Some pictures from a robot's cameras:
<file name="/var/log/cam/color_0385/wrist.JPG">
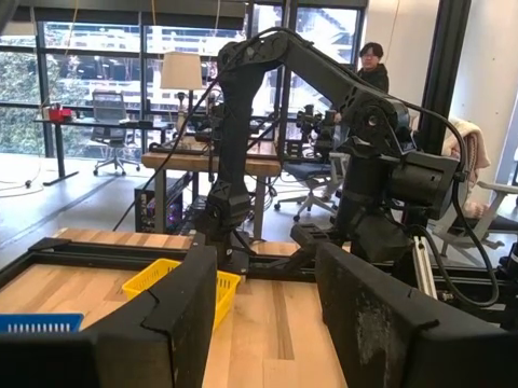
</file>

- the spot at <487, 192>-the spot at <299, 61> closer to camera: The spot at <299, 61>.
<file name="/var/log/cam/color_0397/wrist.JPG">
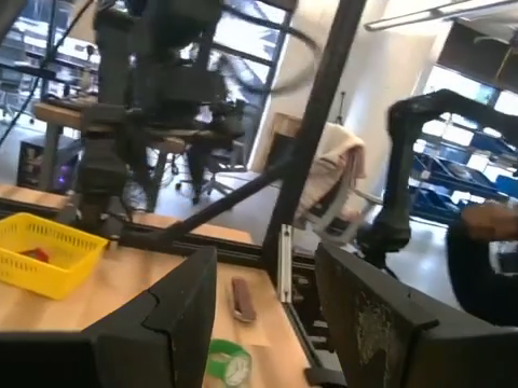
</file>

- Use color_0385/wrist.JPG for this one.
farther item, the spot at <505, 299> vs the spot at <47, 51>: The spot at <47, 51>.
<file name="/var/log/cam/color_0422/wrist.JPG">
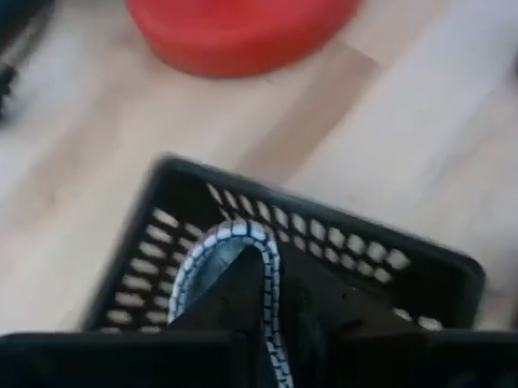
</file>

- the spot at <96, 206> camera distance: 0.19 meters.
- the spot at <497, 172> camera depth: 0.16 meters.
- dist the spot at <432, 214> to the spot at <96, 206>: 0.17 meters.
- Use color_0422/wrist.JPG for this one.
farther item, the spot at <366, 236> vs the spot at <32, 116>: The spot at <32, 116>.
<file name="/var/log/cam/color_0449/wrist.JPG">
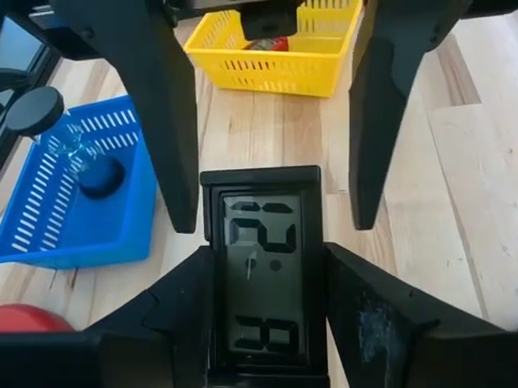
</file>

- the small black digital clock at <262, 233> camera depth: 0.10 meters.
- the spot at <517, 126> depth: 0.28 meters.
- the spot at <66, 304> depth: 0.27 meters.
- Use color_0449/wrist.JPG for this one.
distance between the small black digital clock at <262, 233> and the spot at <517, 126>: 0.28 meters.
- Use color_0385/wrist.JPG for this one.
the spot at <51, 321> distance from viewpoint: 0.41 meters.
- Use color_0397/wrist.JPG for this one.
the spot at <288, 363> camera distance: 0.48 meters.
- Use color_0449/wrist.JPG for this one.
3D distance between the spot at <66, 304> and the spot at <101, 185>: 0.11 meters.
